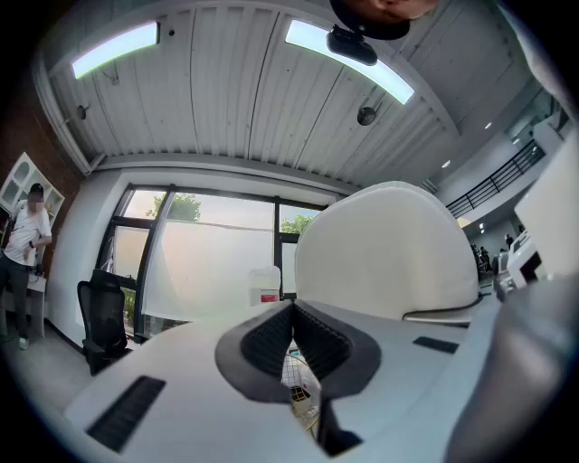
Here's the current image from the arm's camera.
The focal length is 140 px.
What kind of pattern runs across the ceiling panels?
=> The ceiling panels have a pattern of long parallel ridges or lines.
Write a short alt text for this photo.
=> A fisheye view from a gripper over a white table in a bright room with large windows and a ribbed ceiling.
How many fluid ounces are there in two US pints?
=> There are 32 US fluid ounces in two US pints.
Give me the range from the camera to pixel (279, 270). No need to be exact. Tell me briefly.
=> 1.1 m or so.
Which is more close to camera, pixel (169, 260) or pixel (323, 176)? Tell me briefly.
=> Looks like pixel (169, 260).
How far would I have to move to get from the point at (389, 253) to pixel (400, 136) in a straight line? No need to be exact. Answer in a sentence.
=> They're about 2.2 m apart.
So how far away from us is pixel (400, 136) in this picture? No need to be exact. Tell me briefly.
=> Roughly 1.3 m.
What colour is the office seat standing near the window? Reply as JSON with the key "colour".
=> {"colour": "black"}
